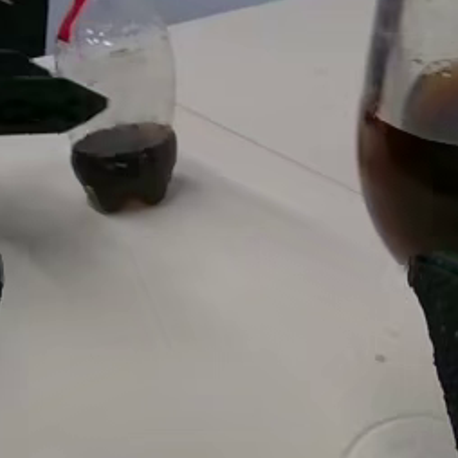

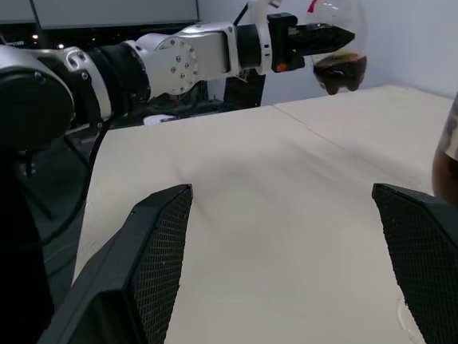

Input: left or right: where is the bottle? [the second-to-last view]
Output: left
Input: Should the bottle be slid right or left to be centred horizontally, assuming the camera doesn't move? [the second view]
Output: left
